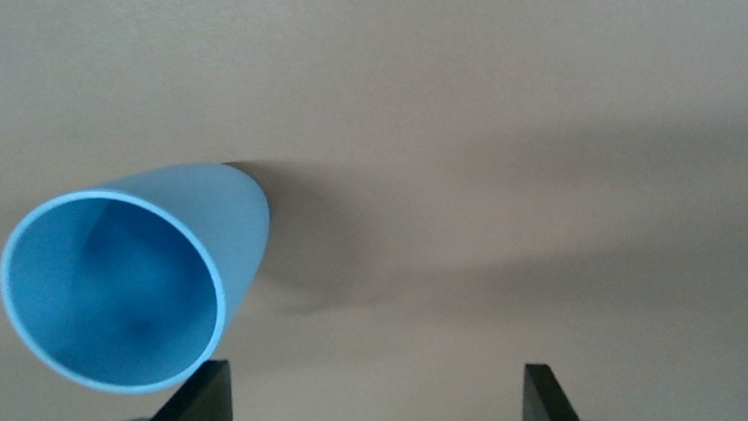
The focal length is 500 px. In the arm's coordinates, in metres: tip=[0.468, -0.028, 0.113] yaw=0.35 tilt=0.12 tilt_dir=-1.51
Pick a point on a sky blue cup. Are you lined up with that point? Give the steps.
Sky blue cup: at (130, 272)
Going straight down, the gripper lands at: (400, 250)
Gap right in the image ≈ -0.127 m
Gap up in the image ≈ 0.005 m, after correcting for the viewing angle (in raw pixels, the point is below the landing spot)
Image right, in the arm's axes = (cos(yaw), sin(yaw)) = (cos(0.35), sin(0.35)) = (0.939, 0.343)
Image up, in the arm's axes = (-sin(yaw), cos(yaw)) = (-0.343, 0.939)
Move = gap right × image right + gap up × image up = -0.127 × (0.939, 0.343) + 0.005 × (-0.343, 0.939) = (-0.121, -0.039) m
Target = tip + move = (0.468, -0.028) + (-0.121, -0.039) = (0.347, -0.067) m
Distance to move = √((-0.121)² + (-0.039)²) = 0.127 m
Lined up (within 0.02 m)? 0.127 ≥ 0.02, so no
